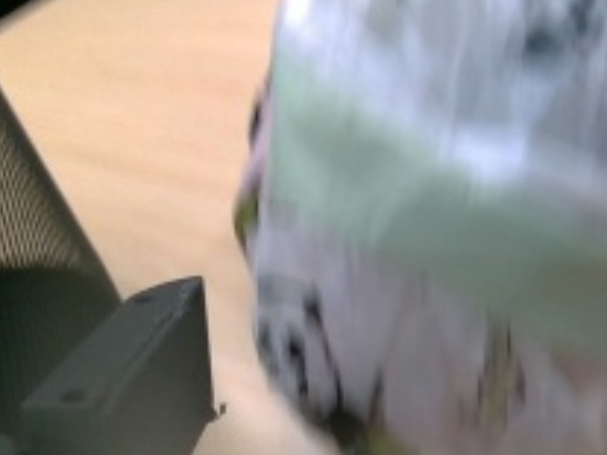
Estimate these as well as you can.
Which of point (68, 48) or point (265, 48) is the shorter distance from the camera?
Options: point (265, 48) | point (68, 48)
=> point (265, 48)
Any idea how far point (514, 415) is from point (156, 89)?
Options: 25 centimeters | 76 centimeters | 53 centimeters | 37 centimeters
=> 37 centimeters
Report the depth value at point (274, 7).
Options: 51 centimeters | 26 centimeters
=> 51 centimeters
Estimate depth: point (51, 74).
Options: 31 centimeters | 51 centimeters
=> 51 centimeters
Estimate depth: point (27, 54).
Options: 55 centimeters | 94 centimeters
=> 55 centimeters
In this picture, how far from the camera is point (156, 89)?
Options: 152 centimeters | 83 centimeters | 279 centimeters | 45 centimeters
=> 45 centimeters
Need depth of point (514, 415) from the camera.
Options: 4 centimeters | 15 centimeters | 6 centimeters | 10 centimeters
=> 15 centimeters
